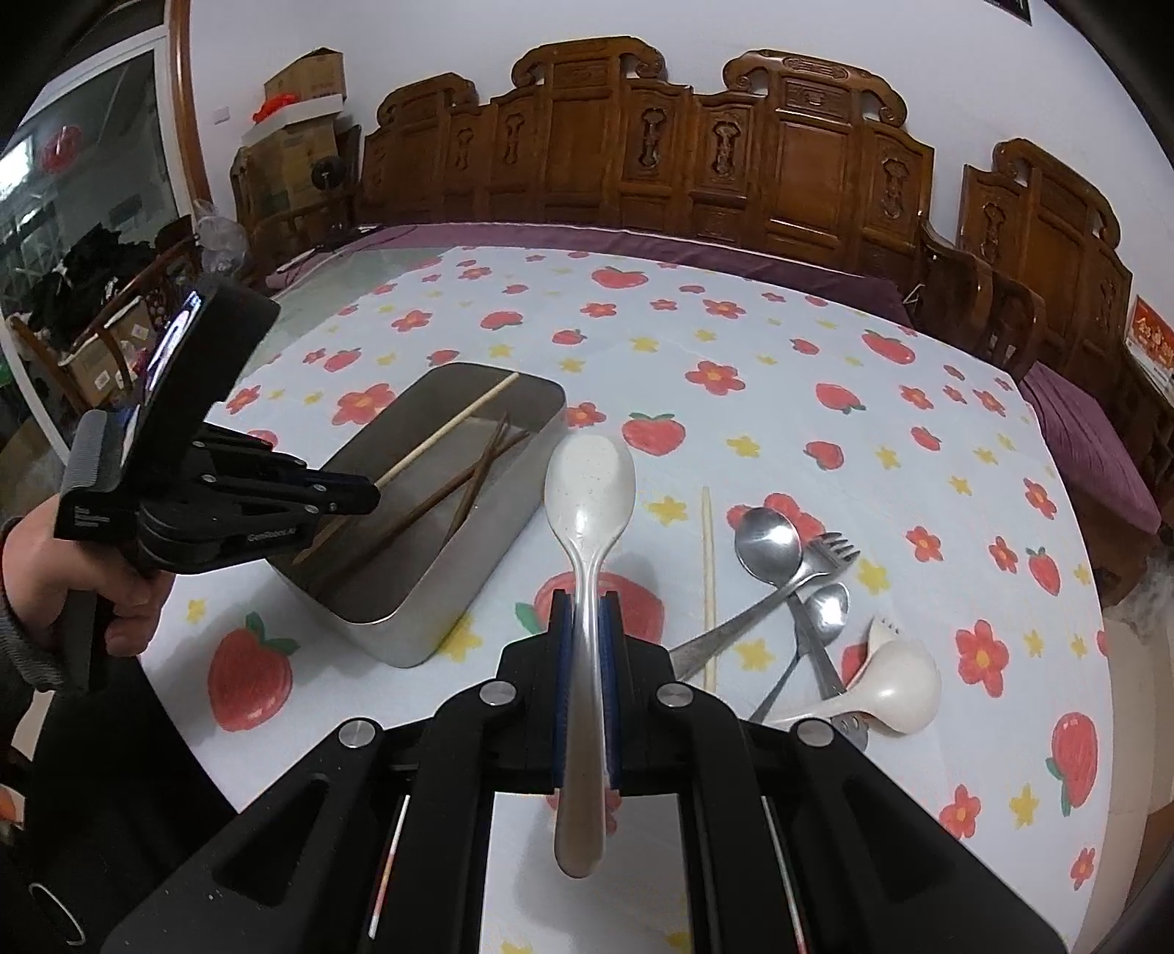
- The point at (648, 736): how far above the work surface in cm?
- 14.5 cm
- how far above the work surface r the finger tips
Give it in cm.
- 10.8 cm
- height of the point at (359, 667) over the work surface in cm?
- 0.0 cm
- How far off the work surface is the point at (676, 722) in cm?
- 14.7 cm
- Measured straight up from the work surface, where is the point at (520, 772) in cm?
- 14.9 cm
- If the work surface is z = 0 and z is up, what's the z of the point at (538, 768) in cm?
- 14.9 cm
